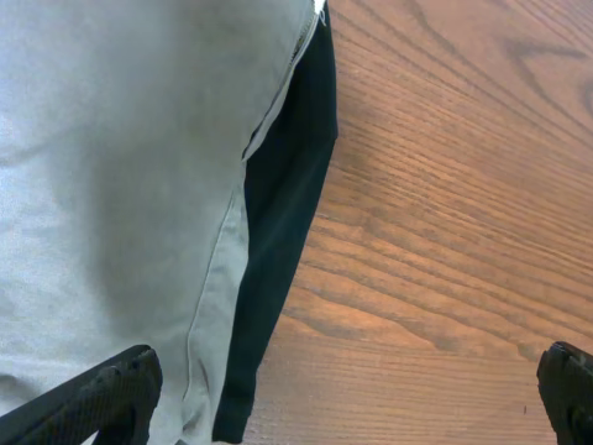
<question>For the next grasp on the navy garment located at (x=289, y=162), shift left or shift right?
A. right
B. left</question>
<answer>B.</answer>
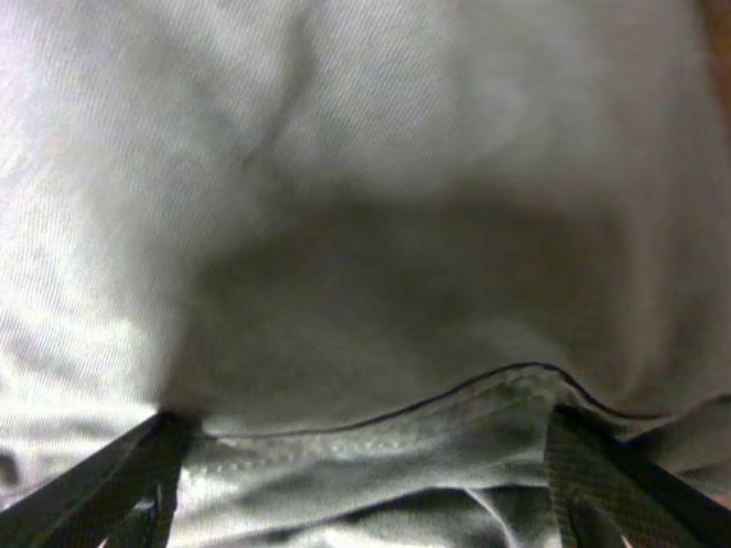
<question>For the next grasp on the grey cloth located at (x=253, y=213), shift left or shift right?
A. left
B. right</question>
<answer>A.</answer>
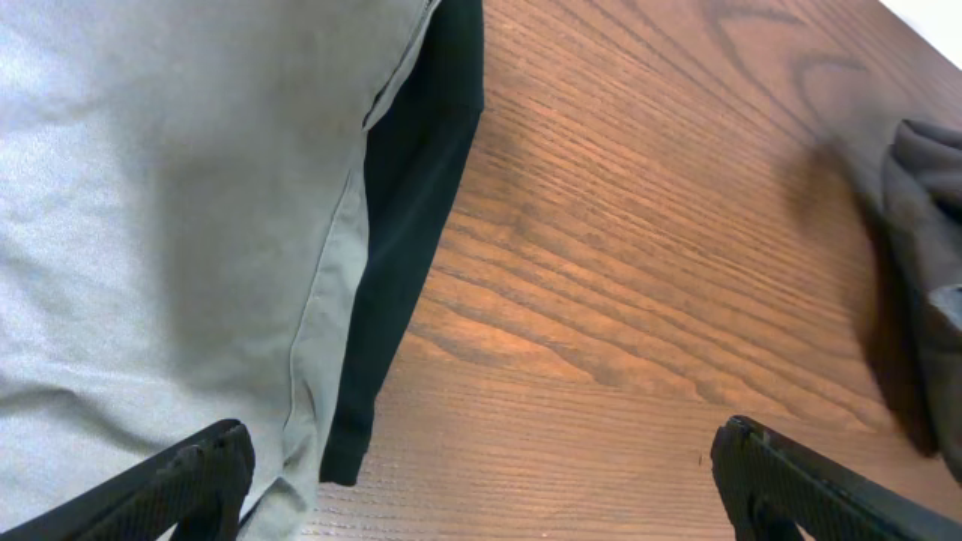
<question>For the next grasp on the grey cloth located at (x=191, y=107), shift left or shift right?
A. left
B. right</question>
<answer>A.</answer>
